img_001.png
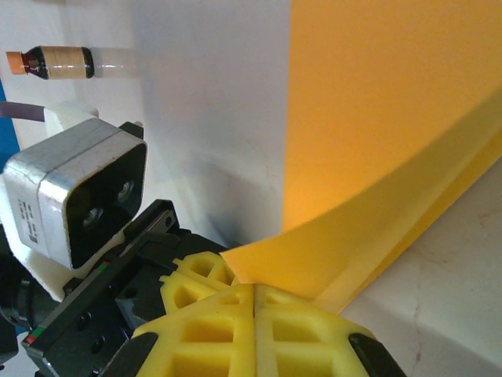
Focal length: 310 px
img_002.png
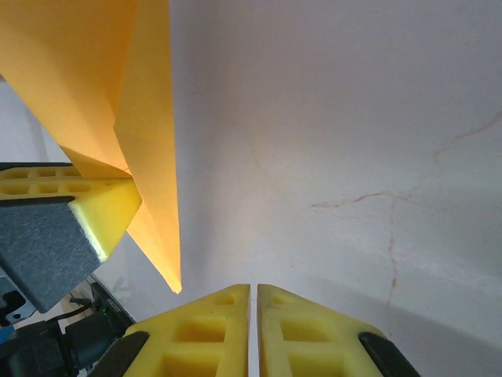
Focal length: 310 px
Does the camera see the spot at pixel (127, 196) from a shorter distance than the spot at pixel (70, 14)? no
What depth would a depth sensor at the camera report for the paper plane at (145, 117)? 0.138 meters
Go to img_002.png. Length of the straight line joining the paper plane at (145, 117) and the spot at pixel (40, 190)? 0.057 meters
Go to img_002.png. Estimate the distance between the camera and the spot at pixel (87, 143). 0.146 meters
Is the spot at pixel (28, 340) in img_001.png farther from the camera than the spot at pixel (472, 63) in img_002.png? yes
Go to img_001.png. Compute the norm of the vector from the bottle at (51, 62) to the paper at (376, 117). 0.471 meters
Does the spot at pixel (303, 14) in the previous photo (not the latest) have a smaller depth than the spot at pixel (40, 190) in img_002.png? yes
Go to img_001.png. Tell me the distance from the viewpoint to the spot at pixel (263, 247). 0.093 meters
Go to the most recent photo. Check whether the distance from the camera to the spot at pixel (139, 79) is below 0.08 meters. no
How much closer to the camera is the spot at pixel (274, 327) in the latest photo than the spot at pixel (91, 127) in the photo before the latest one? 0.046 meters
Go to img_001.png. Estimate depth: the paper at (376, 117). 0.090 meters
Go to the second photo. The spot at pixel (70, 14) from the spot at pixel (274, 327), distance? 0.141 meters
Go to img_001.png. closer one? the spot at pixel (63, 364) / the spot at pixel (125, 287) the spot at pixel (63, 364)
